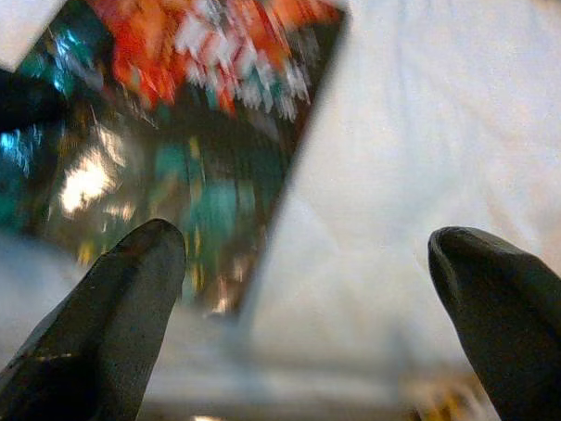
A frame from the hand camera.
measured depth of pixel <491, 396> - 7.8 cm
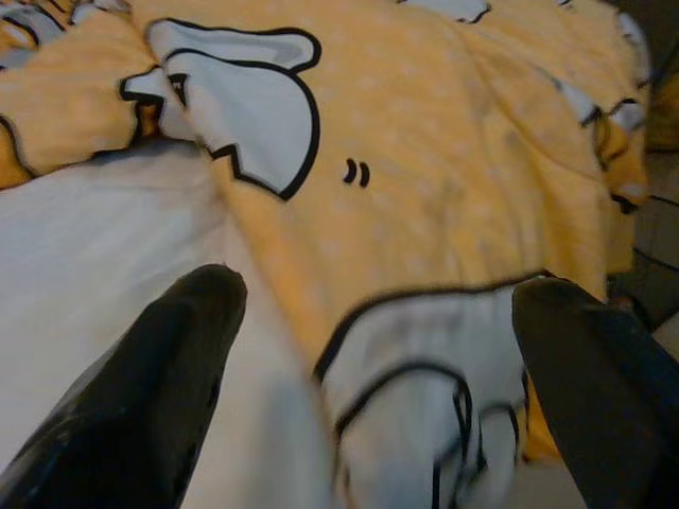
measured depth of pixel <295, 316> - 19.4 cm
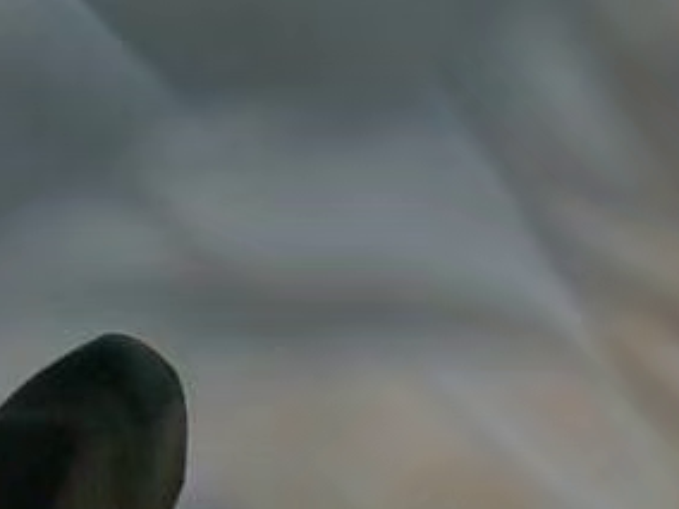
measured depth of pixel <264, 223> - 15.8 cm
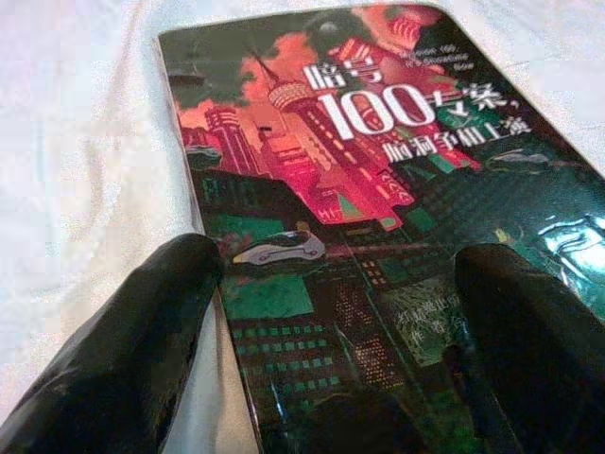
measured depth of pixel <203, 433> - 8.8 cm
